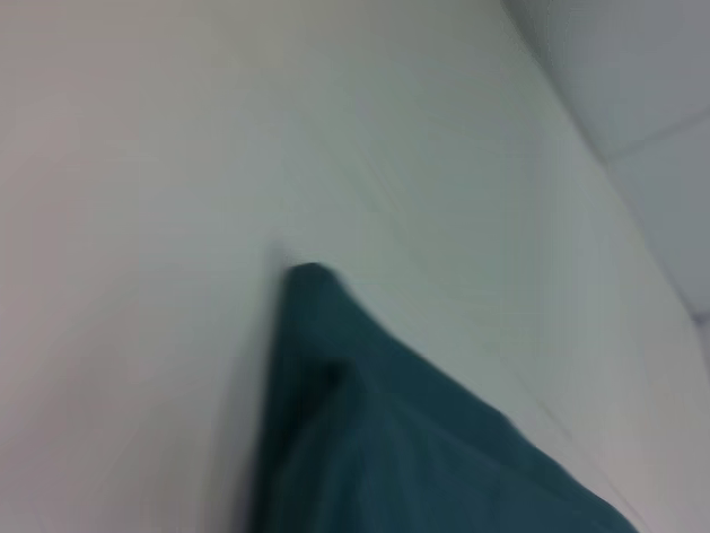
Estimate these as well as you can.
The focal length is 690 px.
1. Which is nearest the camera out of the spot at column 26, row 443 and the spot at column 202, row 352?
spot at column 26, row 443
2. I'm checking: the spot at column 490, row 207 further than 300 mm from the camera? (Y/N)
Y
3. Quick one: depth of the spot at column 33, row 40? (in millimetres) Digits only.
214
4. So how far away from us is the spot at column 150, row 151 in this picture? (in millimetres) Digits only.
239
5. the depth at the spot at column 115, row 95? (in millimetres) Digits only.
235
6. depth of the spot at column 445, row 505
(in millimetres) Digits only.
295
